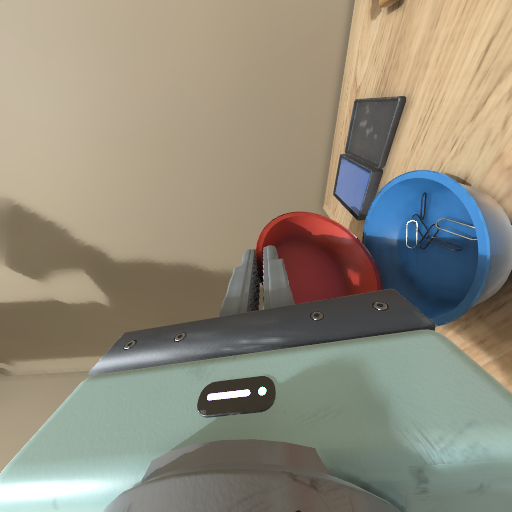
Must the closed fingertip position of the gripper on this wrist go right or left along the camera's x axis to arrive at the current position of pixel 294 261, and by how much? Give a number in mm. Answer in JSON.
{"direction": "right", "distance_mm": 39}

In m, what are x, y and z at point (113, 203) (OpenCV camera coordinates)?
(-0.342, -0.126, 0.458)

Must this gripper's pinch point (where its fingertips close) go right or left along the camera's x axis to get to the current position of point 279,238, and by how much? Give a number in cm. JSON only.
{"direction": "right", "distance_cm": 2.2}

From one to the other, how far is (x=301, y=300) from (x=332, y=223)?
0.097m

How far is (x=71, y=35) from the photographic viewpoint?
0.293m

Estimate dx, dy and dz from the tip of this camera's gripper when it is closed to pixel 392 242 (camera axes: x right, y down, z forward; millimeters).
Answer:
(156, -19, 41)

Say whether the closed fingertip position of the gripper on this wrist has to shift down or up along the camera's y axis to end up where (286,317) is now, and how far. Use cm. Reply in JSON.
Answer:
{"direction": "down", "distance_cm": 1.9}

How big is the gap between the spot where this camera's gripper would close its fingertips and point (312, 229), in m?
0.084

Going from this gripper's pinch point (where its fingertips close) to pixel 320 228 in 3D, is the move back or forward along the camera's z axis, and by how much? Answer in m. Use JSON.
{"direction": "forward", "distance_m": 0.042}

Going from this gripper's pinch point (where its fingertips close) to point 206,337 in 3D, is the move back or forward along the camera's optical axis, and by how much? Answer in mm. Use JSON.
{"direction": "back", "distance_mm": 118}

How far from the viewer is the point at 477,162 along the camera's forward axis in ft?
0.464

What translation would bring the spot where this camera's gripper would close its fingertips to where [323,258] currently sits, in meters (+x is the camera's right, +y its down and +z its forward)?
(0.077, 0.000, 0.048)

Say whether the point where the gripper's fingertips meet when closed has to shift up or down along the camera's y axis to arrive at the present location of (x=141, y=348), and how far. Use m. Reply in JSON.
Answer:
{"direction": "down", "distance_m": 0.031}

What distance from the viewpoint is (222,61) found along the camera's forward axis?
12.41 inches

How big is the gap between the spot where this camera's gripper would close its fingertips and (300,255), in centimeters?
6.3

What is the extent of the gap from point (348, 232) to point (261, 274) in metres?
0.124

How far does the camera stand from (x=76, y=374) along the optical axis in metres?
1.011

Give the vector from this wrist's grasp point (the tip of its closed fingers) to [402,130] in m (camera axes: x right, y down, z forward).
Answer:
(0.155, -0.140, 0.023)

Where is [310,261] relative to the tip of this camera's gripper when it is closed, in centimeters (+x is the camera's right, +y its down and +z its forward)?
(5.9, 0.4, 4.1)

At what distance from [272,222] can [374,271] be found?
0.118 m
